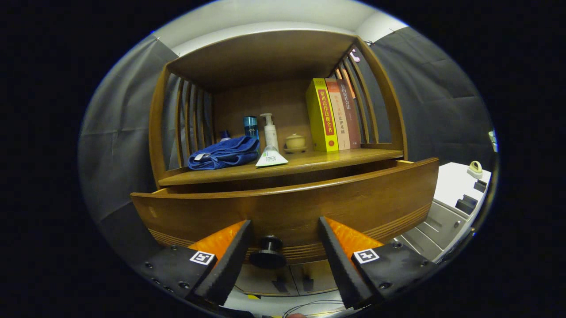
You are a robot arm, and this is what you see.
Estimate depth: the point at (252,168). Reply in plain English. The camera sees the point at (252,168) at a depth of 26.4 cm.
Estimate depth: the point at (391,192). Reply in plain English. The camera sees the point at (391,192) at a depth of 14.7 cm.
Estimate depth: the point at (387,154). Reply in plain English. The camera sees the point at (387,154) at a depth of 22.4 cm.
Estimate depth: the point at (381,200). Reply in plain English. The camera sees the point at (381,200) at a depth of 14.8 cm.
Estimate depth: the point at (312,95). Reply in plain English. The camera sees the point at (312,95) at a depth of 40.9 cm.
